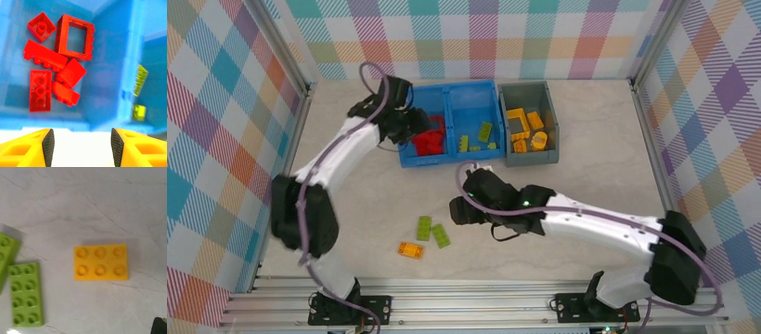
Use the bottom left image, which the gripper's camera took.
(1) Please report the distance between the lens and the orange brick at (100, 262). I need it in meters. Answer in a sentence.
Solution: In camera coordinates, the orange brick at (100, 262) has a depth of 0.211 m.
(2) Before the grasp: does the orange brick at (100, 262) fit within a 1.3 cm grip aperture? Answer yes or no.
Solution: No.
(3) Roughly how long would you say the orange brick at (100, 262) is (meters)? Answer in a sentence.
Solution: A ruler laid along the orange brick at (100, 262) would read about 0.048 m.
